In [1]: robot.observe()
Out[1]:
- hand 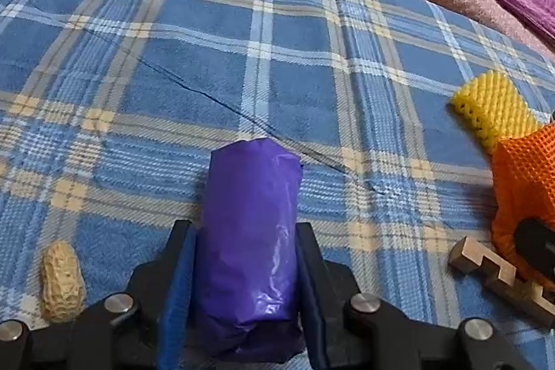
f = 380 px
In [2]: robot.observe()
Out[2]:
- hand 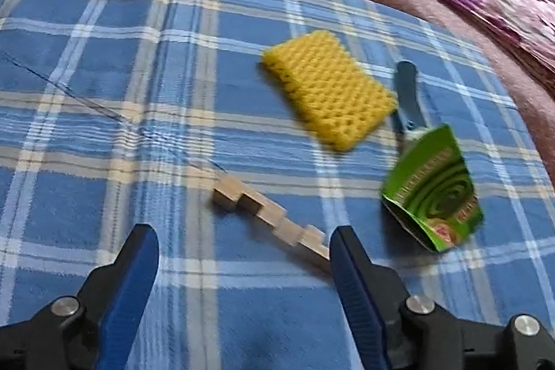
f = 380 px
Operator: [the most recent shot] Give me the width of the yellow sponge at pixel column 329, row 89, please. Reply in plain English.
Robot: The real width of the yellow sponge at pixel column 329, row 89 is roughly 8.0 centimetres.
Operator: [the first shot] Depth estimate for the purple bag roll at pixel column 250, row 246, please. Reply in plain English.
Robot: The camera is separated from the purple bag roll at pixel column 250, row 246 by 10.2 centimetres.
